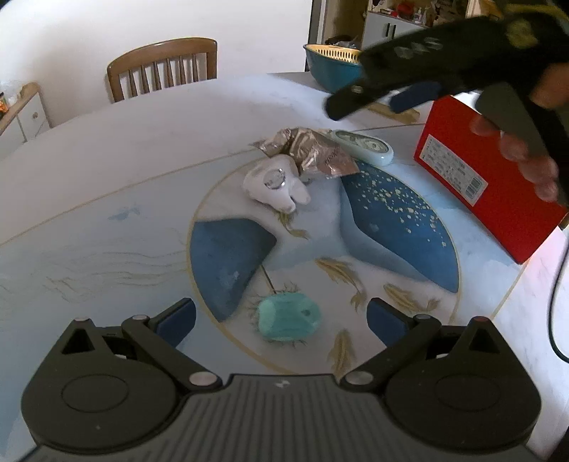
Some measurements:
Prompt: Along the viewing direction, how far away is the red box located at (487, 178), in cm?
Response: 23.3 cm

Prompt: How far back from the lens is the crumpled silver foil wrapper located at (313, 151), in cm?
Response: 22.9 cm

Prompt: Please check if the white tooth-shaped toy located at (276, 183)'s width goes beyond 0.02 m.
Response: Yep

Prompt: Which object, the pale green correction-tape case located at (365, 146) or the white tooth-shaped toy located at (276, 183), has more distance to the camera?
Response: The pale green correction-tape case

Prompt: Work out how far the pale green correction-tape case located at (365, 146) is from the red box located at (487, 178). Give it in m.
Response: 0.158 m

